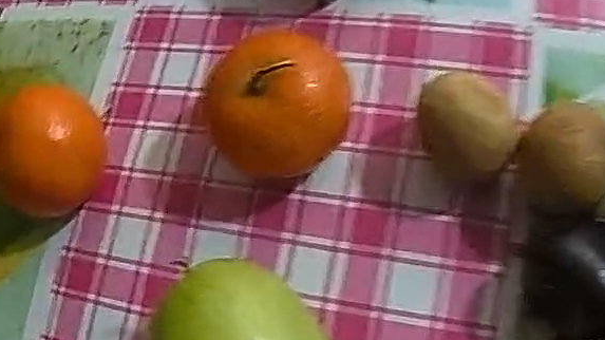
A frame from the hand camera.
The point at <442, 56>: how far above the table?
It's 0.00 m up.

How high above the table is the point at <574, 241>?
Its height is 0.02 m.

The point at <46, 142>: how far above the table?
It's 0.03 m up.

